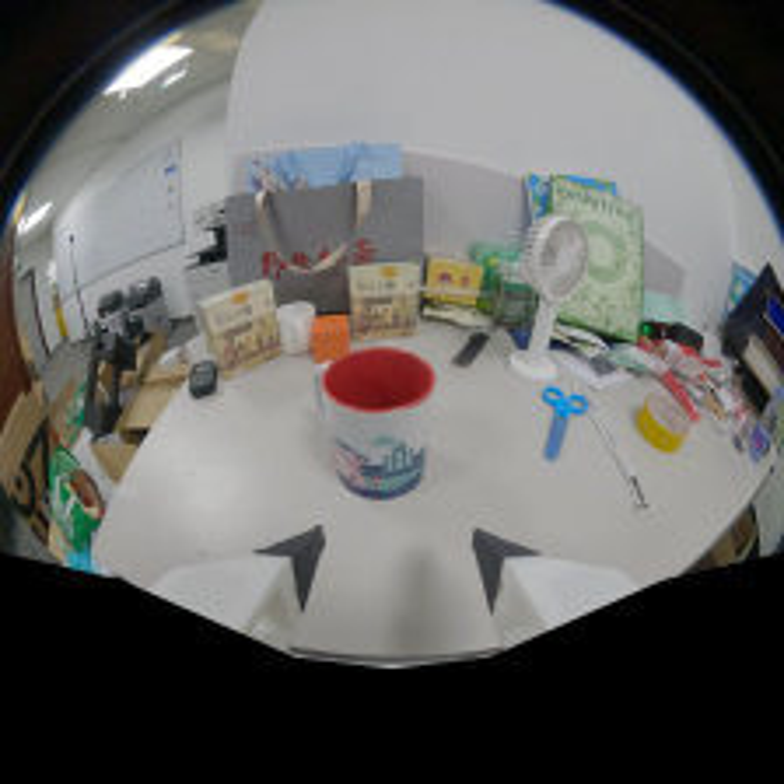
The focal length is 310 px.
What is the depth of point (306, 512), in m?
0.224
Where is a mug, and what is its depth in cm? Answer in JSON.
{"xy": [393, 435], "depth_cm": 19.3}
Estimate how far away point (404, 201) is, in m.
0.389
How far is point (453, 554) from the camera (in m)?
0.195
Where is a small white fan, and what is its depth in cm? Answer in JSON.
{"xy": [558, 246], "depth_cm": 27.8}
